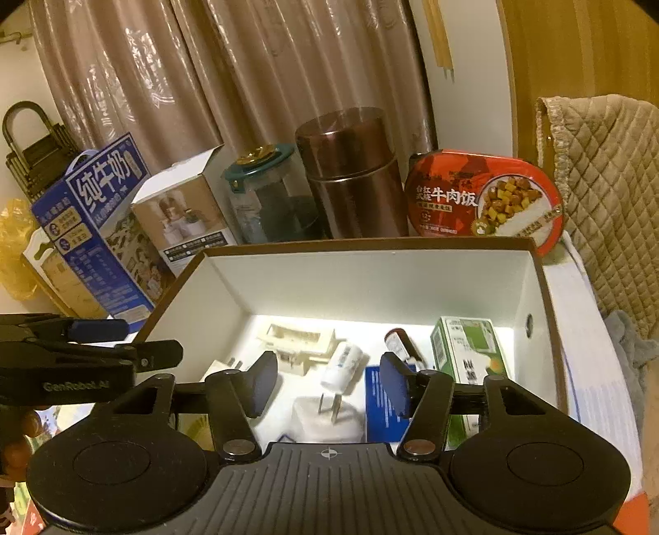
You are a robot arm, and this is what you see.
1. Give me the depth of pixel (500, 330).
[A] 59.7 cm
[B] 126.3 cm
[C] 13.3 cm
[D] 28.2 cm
[D]
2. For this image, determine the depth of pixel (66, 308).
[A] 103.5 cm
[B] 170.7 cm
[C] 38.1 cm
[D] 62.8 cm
[A]
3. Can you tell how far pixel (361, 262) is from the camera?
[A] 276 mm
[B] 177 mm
[A]
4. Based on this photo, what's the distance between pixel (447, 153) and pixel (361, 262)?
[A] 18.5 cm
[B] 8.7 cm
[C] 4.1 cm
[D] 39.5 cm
[A]
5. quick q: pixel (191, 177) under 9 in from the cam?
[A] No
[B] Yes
[A]
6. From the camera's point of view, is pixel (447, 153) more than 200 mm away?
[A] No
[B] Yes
[B]
